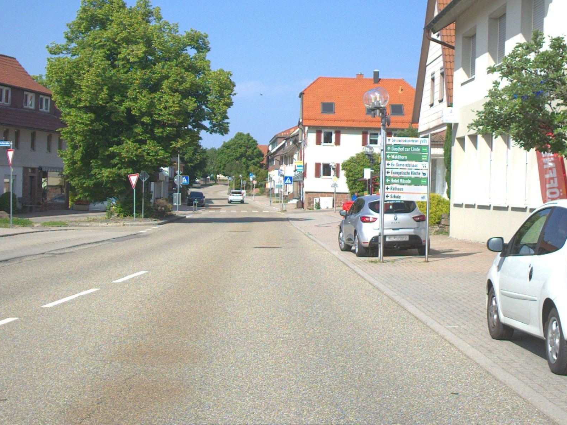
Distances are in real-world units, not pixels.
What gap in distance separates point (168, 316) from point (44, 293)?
162 inches

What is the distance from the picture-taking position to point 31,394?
371 inches

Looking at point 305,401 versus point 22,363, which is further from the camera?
point 22,363

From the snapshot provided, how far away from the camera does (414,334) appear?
13.3 metres

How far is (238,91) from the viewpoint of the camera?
64354 mm

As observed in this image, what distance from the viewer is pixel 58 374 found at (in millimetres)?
10433

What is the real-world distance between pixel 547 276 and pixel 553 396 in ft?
5.39

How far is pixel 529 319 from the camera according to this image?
37.3 feet

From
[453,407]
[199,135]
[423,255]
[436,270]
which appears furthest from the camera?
[199,135]

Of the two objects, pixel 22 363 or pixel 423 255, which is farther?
pixel 423 255

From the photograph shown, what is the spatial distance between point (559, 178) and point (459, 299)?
6.08 metres

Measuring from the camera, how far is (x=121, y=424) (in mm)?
8330

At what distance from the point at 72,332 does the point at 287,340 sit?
2425 mm

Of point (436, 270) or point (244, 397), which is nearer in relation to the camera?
point (244, 397)

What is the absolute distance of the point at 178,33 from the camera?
62.4 meters

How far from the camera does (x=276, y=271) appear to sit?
2443cm

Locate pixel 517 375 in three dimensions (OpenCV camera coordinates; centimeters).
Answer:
(198, 138, 1029)

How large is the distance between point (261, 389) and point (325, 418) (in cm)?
123

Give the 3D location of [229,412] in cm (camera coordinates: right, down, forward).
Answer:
(-39, 142, 866)

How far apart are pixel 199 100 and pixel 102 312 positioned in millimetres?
47287

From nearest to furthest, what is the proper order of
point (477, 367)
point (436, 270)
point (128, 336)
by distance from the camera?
point (477, 367) → point (128, 336) → point (436, 270)

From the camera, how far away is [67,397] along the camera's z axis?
30.6ft

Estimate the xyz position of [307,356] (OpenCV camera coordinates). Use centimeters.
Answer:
(23, 136, 1156)
